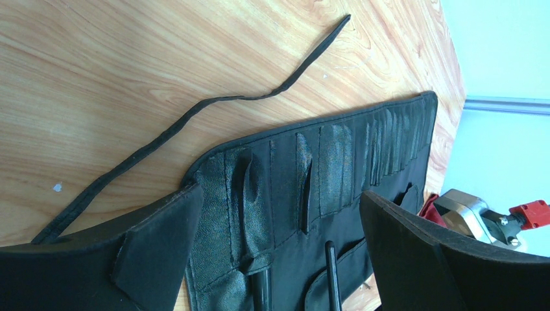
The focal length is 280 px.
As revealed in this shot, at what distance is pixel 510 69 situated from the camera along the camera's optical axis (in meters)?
0.522

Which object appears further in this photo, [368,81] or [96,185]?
[368,81]

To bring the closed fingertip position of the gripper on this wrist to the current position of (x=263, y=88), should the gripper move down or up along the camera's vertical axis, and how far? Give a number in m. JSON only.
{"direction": "up", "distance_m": 0.062}

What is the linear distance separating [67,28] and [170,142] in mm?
58

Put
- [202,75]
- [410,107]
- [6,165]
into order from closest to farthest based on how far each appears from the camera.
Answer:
1. [6,165]
2. [202,75]
3. [410,107]

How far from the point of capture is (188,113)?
0.138 m

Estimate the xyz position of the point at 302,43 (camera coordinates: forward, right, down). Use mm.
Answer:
(191, 15, -79)

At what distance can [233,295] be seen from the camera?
185 mm

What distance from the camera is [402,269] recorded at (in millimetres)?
97

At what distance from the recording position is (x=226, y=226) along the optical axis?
0.552 feet

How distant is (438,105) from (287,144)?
419 mm

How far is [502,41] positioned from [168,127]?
549mm

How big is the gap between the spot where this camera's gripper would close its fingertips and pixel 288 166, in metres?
0.054

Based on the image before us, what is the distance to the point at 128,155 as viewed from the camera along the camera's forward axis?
0.121m

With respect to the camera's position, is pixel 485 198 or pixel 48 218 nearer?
pixel 48 218

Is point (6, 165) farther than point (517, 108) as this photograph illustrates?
No

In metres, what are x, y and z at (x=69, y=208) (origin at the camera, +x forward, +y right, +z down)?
(0.108, -0.082, 0.020)

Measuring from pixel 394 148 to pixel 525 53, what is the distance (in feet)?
1.091

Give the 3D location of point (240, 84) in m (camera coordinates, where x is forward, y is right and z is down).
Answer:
(0.159, -0.023, -0.042)

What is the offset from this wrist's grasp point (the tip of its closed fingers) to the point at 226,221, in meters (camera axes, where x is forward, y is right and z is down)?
(0.019, -0.031, 0.020)

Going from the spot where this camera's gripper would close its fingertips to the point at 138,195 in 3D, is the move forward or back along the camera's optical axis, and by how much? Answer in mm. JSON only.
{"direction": "back", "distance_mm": 21}

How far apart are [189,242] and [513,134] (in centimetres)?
80.7

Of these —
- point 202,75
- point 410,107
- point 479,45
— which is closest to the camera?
point 202,75

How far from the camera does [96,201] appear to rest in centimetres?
11.5

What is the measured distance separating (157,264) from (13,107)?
71 mm

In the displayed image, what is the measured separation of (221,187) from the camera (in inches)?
6.30

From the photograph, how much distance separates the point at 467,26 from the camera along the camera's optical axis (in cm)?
43.5
